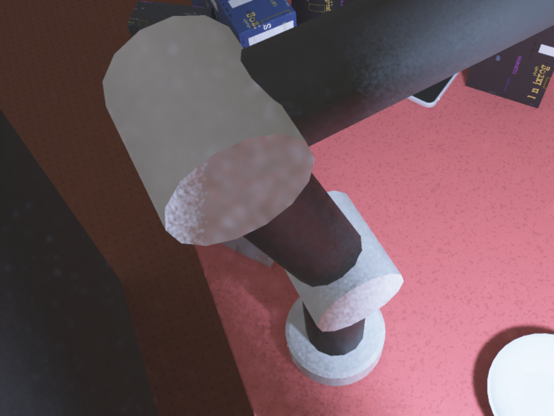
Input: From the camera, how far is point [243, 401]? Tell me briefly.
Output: 1.312 meters or so.
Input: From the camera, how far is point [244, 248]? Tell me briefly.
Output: 0.721 meters or so.
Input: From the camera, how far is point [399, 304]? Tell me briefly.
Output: 0.696 meters or so.
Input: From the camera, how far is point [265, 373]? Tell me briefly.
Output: 0.670 meters or so.
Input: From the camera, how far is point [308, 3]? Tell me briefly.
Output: 0.794 meters or so.
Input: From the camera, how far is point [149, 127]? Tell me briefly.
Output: 0.288 meters or so.
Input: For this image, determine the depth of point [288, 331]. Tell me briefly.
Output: Maybe 0.655 meters.
